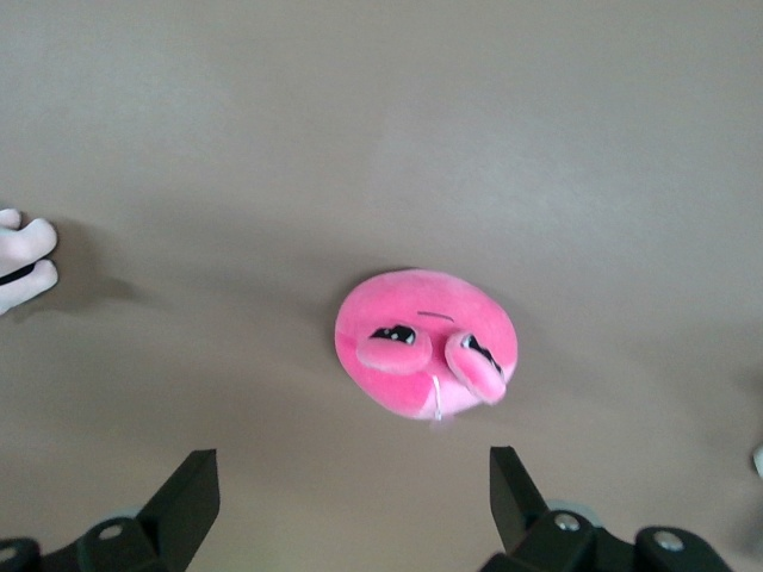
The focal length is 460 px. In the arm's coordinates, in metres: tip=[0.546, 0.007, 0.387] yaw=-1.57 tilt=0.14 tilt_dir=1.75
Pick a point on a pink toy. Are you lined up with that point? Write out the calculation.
Pink toy: at (426, 343)
Where the gripper would land: (409, 312)
Offset right in the picture ≈ 0.017 m
Offset up in the picture ≈ -0.017 m
Picture right, in the arm's axes = (cos(yaw), sin(yaw)) = (cos(-1.57), sin(-1.57)) = (0.001, -1.000)
Picture up, in the arm's axes = (-sin(yaw), cos(yaw)) = (1.000, 0.001)
Move = offset right × picture right + offset up × picture up = 0.017 × (0.001, -1.000) + (-0.017) × (1.000, 0.001) = (-0.017, -0.017) m
Goal = tip + move = (0.546, 0.007) + (-0.017, -0.017) = (0.529, -0.010) m
Length of the move = √((-0.017)² + (-0.017)²) = 0.024 m
Lined up (within 0.02 m)? 0.024 ≥ 0.02, so no
